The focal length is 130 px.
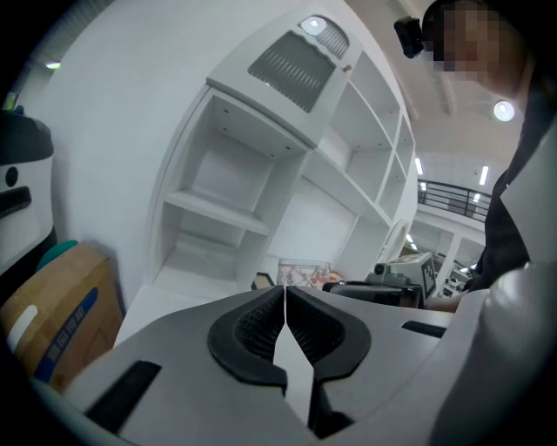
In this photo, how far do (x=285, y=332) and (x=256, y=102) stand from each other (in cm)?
60.1

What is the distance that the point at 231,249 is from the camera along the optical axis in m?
0.541

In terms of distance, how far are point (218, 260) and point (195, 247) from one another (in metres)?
0.110

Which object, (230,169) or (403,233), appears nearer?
(230,169)

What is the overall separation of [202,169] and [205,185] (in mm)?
59

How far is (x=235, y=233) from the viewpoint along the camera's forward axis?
0.542 metres

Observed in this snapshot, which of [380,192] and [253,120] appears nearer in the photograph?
[253,120]

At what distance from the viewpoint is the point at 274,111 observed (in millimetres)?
235

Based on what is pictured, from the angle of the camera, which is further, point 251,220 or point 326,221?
point 326,221

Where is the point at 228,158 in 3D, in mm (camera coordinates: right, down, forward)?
(-199, -240, 445)

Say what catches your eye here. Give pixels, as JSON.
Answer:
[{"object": "cup", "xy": [303, 272]}]

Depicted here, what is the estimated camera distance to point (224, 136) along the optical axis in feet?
1.339

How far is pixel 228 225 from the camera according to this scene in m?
0.521

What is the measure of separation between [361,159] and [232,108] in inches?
26.31

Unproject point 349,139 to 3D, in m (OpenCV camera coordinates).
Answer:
(0.364, -0.448, 0.595)

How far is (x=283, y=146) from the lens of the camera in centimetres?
34.1

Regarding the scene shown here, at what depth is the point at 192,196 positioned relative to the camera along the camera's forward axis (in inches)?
12.17

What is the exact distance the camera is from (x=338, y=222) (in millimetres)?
786
